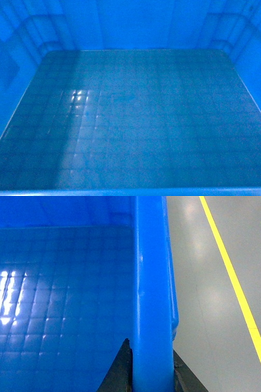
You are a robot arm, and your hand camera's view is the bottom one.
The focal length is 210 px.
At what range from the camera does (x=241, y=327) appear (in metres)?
1.26

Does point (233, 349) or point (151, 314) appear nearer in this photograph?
point (151, 314)

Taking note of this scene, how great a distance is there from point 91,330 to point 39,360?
0.218ft

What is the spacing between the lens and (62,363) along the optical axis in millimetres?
230

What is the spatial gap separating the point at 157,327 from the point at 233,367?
122.9cm

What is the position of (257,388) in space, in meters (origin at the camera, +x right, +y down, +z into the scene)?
(0.656, 0.489, 1.073)

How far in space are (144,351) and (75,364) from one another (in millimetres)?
175

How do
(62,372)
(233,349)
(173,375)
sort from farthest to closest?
(233,349), (62,372), (173,375)

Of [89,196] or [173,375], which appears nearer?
[173,375]

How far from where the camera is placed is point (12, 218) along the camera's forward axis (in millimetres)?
305

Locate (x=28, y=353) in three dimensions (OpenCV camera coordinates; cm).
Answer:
(-11.8, 6.8, 23.6)

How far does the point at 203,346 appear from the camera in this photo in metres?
1.15

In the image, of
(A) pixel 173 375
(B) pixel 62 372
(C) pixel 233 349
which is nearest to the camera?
(A) pixel 173 375

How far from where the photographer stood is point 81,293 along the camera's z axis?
0.27 m

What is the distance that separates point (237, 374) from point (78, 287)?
1137 millimetres

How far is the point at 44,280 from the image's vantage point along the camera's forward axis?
0.28 metres

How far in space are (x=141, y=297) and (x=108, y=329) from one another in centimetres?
17.0

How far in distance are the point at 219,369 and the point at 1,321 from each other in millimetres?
1111

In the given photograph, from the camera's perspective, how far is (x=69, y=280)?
275mm

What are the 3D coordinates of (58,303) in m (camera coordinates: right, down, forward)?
(-0.092, 0.011, 0.262)

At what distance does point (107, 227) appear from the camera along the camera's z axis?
1.022 feet

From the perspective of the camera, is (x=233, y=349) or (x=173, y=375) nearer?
(x=173, y=375)

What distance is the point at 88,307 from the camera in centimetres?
25.9
